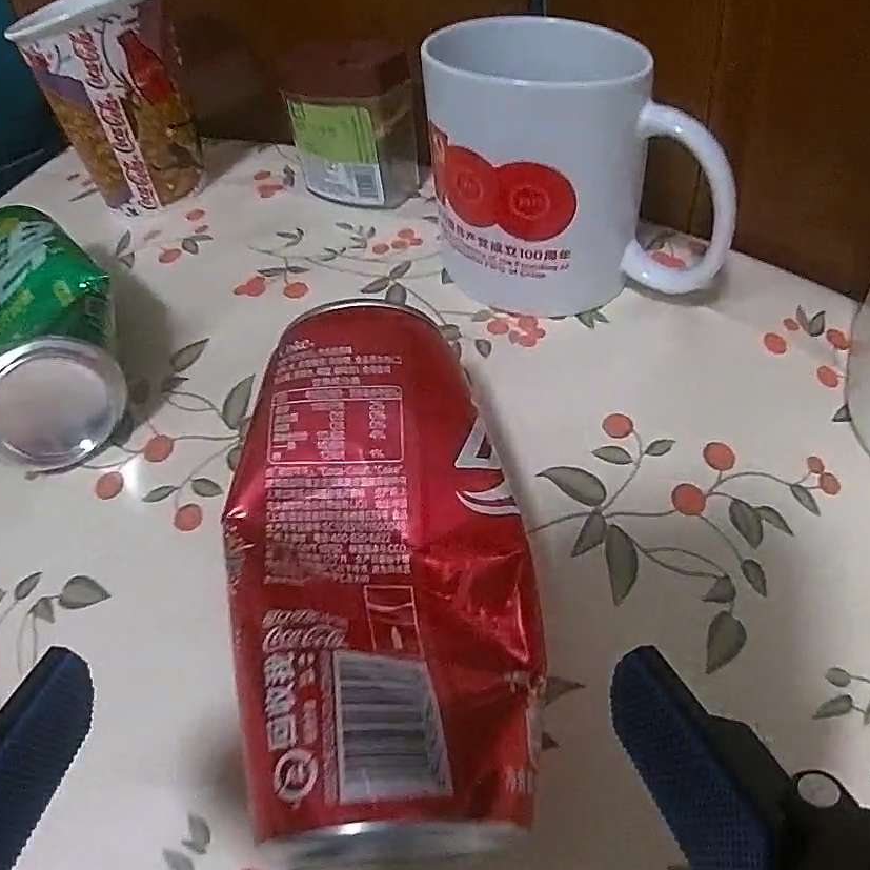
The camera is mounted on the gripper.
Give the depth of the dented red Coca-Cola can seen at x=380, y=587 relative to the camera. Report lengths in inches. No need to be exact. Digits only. 6
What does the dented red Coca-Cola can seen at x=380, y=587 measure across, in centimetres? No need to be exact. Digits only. 8
